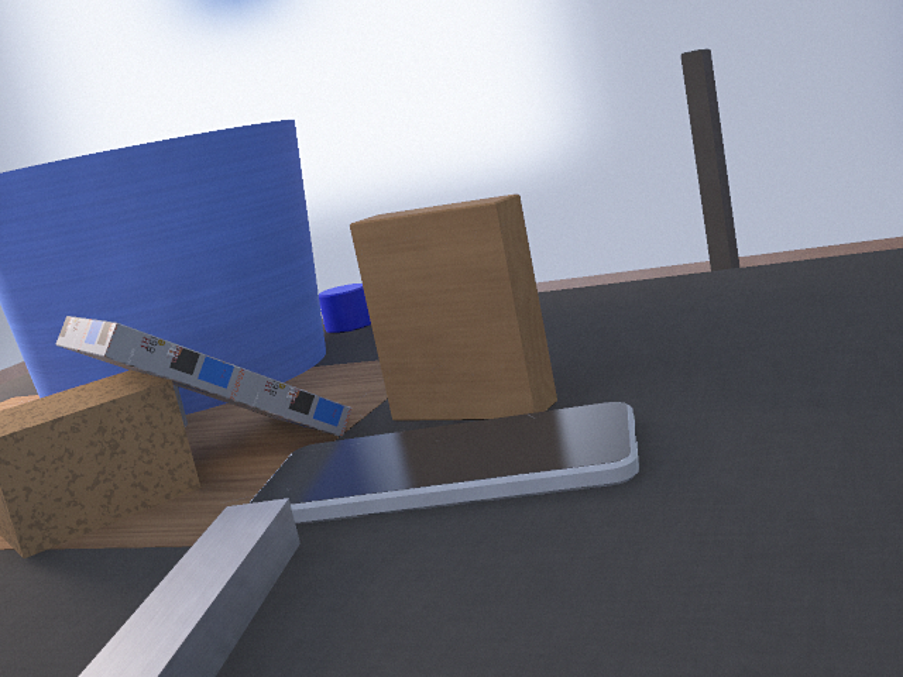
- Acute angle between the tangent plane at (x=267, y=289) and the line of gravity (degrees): 6
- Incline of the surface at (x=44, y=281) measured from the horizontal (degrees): 85
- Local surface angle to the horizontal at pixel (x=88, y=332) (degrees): 54
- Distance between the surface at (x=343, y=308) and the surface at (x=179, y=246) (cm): 18.2
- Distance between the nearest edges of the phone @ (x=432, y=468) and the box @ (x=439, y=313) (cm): 1.4
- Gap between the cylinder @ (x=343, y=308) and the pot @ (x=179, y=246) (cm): 1.8
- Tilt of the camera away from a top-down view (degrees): 78
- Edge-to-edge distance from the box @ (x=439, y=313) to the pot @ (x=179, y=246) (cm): 12.3
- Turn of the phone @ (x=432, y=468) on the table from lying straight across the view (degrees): 9
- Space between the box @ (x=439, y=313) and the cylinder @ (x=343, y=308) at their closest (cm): 22.9
